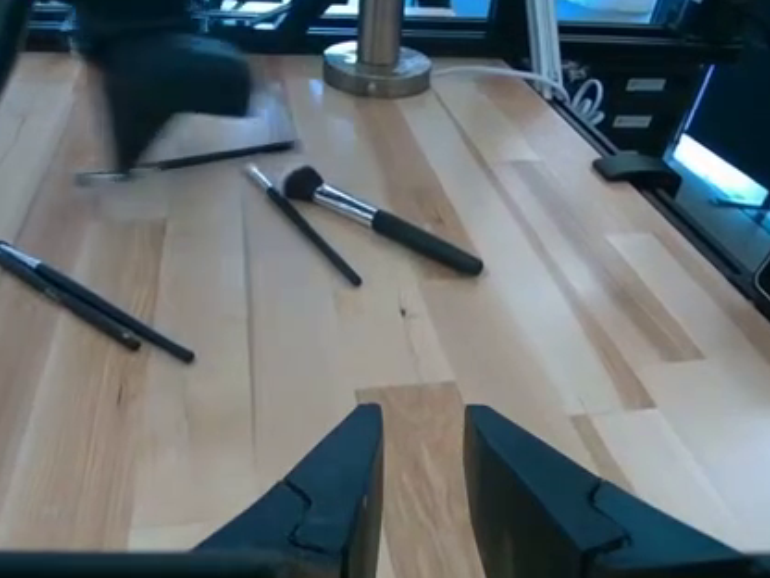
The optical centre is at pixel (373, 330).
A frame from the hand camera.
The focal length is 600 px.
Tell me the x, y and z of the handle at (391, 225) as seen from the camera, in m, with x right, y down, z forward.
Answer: [0.011, -0.061, 0.347]
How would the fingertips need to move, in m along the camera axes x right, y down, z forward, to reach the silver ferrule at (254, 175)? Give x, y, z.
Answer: [-0.087, -0.121, 0.283]
